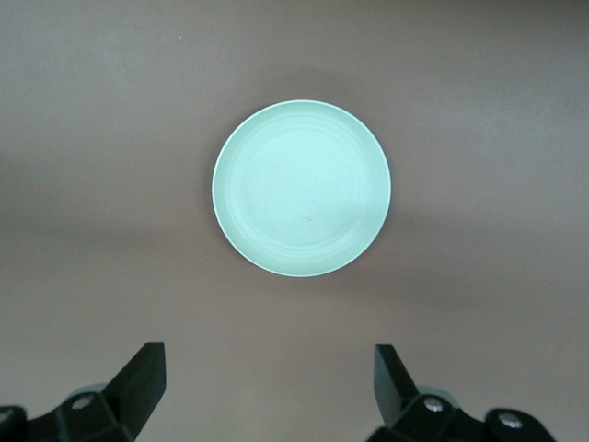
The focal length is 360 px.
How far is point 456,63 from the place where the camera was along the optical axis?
0.436m

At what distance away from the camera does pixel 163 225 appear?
0.474 meters

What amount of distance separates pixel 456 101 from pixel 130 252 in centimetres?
47.1

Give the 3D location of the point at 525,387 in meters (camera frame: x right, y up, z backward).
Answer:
(0.347, -0.250, -0.535)

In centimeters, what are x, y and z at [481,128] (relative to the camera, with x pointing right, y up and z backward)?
(23.8, 12.1, -45.4)

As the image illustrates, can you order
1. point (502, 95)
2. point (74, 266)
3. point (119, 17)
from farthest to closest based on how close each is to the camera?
point (74, 266)
point (502, 95)
point (119, 17)

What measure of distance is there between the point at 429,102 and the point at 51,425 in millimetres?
468

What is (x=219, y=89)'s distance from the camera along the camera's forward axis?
0.437m

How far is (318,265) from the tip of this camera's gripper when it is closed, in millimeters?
310

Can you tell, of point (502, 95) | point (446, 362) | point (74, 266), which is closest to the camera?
point (502, 95)

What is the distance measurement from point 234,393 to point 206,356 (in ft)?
0.239

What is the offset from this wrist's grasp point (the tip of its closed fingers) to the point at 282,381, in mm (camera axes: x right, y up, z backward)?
(-11, -176, -362)

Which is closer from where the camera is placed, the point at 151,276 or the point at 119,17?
the point at 119,17

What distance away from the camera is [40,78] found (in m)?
0.428

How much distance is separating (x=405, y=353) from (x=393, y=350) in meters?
0.423

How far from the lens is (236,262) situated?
1.595 feet

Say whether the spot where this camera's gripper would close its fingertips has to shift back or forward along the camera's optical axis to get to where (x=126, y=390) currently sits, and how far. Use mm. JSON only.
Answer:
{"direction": "back", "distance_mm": 48}

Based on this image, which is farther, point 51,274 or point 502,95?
point 51,274

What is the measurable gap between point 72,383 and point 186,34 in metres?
0.515

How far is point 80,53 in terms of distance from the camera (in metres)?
0.422

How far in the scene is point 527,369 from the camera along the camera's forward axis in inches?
20.84

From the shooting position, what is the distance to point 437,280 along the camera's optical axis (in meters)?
0.496

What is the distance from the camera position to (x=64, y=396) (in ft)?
1.728

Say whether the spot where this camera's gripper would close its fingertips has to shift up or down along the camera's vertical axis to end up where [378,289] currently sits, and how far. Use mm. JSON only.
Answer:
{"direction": "down", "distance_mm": 34}

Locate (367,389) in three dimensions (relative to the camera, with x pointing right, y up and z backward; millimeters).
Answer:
(106, -251, -532)

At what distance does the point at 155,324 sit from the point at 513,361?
1.733 ft

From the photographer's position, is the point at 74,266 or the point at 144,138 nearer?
the point at 144,138
